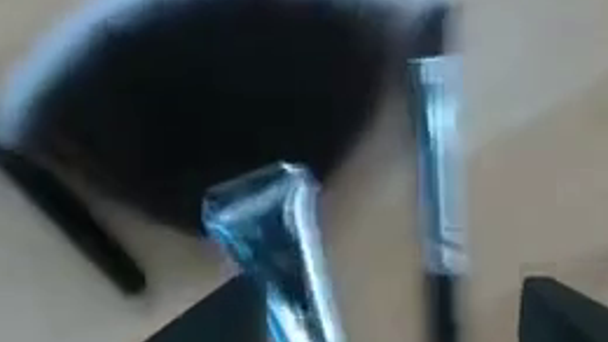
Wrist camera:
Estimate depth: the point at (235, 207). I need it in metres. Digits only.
0.134

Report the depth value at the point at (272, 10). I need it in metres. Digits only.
0.131

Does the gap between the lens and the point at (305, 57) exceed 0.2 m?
No.

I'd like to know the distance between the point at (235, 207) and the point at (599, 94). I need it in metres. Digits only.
0.076

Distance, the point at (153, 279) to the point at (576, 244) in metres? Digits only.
0.085

